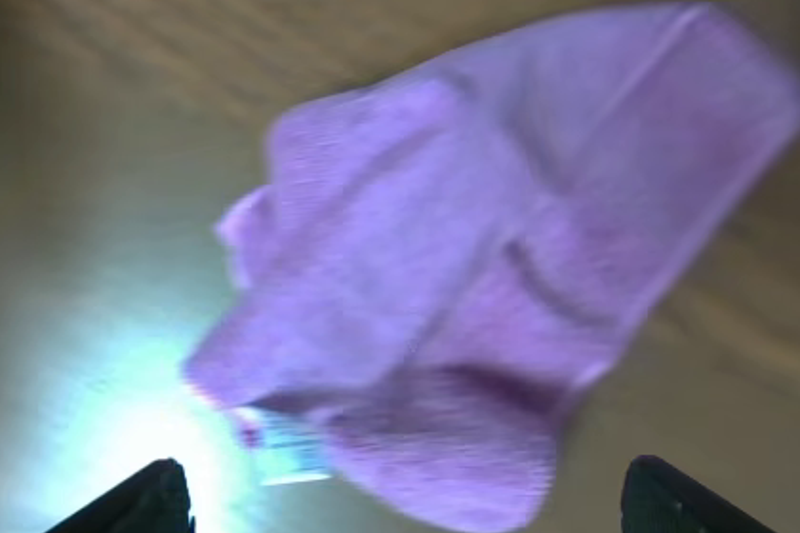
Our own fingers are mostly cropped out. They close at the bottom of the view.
Right or left: which way to slide the gripper toward the pinkish-purple microfibre cloth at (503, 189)? Reply in plain English. -> My answer: right.
In order to align with the white tag, should the arm translate left or right? Reply in plain English. -> Pretty sure it's left.
